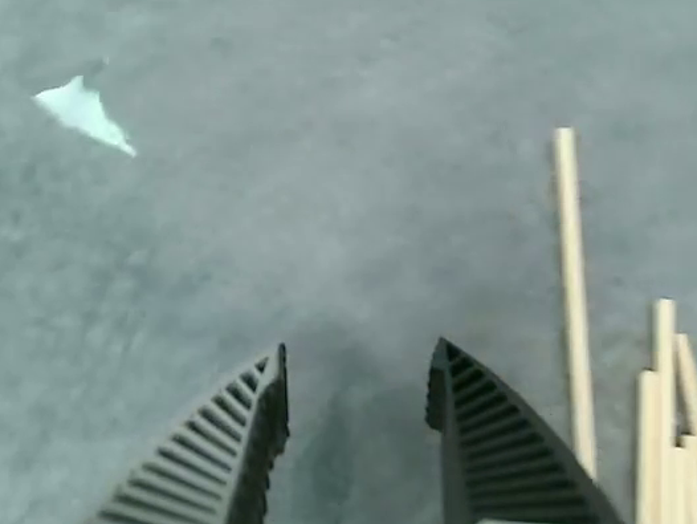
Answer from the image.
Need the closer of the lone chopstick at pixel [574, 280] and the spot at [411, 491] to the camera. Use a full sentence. Of the two, the lone chopstick at pixel [574, 280] and the spot at [411, 491], the one nearest the camera is the spot at [411, 491].
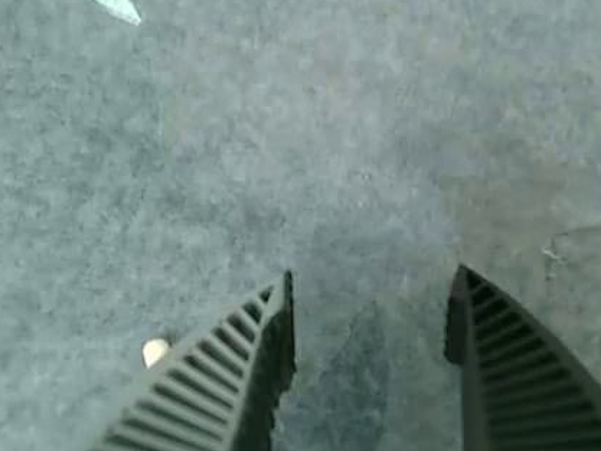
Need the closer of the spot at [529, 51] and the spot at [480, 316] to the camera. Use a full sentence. Of the two, the spot at [529, 51] and the spot at [480, 316], the one nearest the camera is the spot at [480, 316].
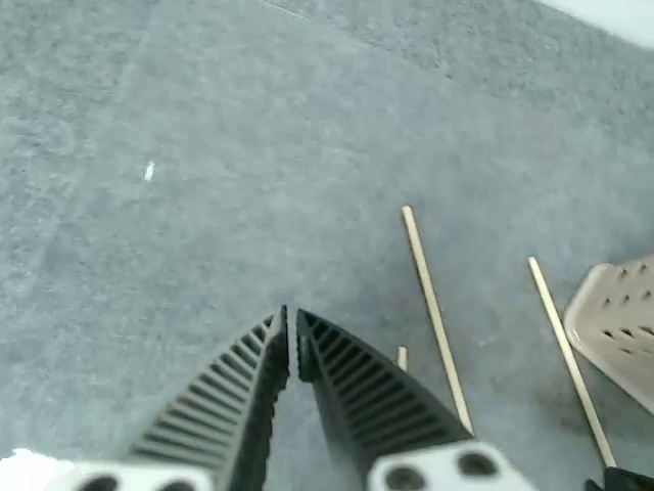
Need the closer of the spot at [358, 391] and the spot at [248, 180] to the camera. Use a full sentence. Of the two, the spot at [358, 391] and the spot at [248, 180], the one nearest the camera is the spot at [358, 391].
